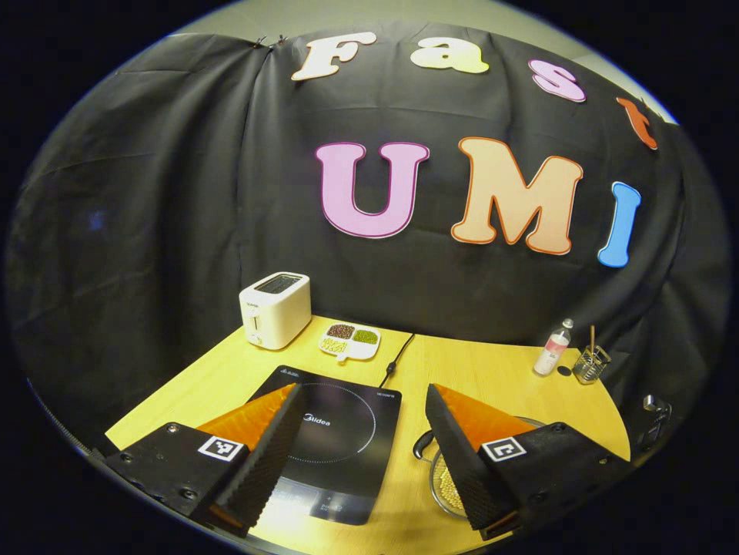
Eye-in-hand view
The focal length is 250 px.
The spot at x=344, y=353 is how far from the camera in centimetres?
Around 56.3 centimetres
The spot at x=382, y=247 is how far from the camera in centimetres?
Around 63.2 centimetres
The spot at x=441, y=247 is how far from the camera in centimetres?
Around 59.5 centimetres
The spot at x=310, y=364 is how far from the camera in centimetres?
Around 52.2 centimetres
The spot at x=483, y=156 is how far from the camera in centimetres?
Around 48.4 centimetres
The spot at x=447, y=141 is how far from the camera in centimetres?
Around 49.9 centimetres
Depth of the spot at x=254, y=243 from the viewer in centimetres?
Around 70.1 centimetres
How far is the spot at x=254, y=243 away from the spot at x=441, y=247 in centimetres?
Around 54.9 centimetres
